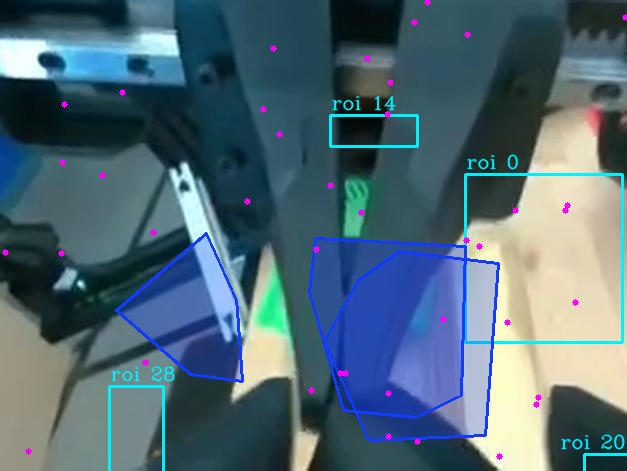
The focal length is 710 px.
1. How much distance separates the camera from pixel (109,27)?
16.5 cm
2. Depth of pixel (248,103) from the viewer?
13.3 cm
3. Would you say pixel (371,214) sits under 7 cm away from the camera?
no
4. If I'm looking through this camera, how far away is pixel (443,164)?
12.3 cm
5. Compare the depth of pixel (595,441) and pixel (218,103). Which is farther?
pixel (218,103)
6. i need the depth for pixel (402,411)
10.7 cm
